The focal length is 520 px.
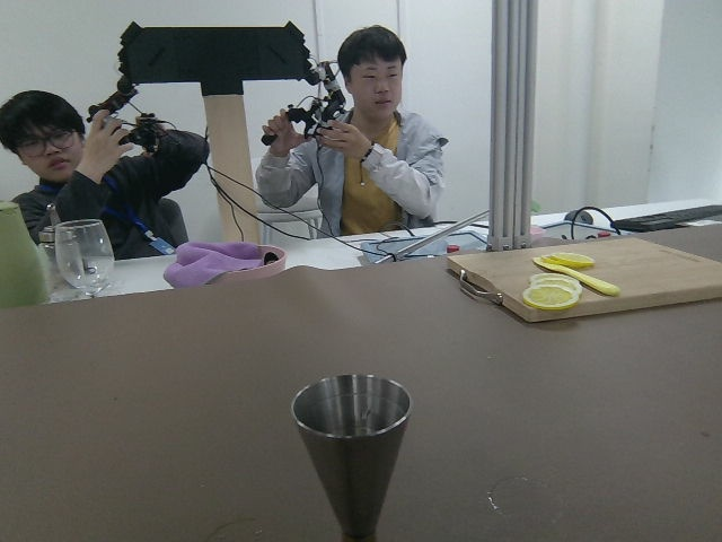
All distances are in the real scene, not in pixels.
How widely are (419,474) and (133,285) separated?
0.936 meters

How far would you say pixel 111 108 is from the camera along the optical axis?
118.6 centimetres

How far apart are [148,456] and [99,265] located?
51.6cm

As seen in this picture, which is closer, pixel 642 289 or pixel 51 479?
pixel 51 479

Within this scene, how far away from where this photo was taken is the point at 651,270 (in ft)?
2.260

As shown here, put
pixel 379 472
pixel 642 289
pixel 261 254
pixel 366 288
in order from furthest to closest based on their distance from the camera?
1. pixel 261 254
2. pixel 366 288
3. pixel 642 289
4. pixel 379 472

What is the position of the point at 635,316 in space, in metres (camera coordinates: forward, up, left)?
(0.579, -0.047, -0.302)

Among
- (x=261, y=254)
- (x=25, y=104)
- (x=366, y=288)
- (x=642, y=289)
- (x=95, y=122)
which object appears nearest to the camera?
(x=642, y=289)

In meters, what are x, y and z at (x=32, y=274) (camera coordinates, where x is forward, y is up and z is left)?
(0.749, -0.001, 0.472)

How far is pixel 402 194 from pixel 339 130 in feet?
0.806

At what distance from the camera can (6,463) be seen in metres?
0.360

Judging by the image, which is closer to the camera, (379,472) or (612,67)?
(379,472)

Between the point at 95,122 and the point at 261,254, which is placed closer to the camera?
the point at 261,254

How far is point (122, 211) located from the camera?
1.447 meters

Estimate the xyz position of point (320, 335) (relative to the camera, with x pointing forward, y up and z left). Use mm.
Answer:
(561, -66, 44)

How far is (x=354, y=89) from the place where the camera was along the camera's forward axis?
53.62 inches

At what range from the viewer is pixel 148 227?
4.980 ft

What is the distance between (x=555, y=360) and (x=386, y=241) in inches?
33.19

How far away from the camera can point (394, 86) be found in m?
1.345

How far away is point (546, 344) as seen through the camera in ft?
1.708

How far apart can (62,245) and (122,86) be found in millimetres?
570

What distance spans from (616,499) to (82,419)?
385mm

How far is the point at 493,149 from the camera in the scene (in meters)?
0.802
